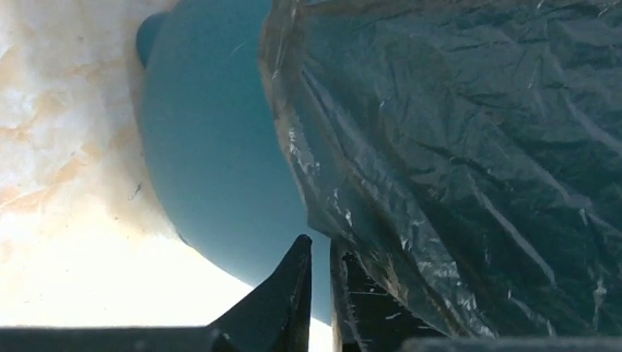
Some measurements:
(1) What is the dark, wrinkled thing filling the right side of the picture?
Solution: It is a dark plastic bag.
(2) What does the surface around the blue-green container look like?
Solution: It is a pale, glossy surface with tan, marble-like markings.
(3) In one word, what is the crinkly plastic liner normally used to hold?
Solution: Trash
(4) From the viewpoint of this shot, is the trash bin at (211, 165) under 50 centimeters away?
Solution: Yes.
